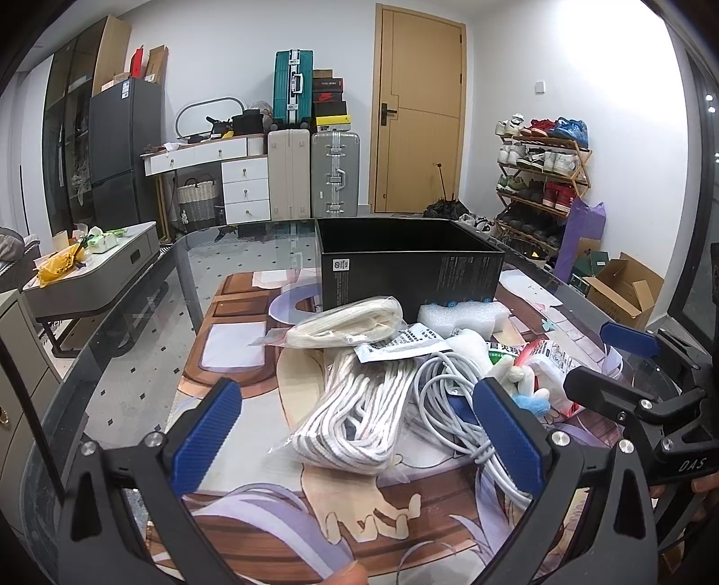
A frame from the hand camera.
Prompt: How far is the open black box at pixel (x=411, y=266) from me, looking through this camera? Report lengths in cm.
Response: 22.8 centimeters

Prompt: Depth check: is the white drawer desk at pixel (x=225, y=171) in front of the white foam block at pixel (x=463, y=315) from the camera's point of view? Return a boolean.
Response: False

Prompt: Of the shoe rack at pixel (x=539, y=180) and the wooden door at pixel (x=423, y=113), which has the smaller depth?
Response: The shoe rack

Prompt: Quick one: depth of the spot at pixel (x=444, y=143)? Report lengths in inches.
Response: 89.9 inches

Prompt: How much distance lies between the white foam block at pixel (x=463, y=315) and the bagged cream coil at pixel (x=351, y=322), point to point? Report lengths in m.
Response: 0.110 meters

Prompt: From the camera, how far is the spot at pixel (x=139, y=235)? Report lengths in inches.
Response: 34.7 inches

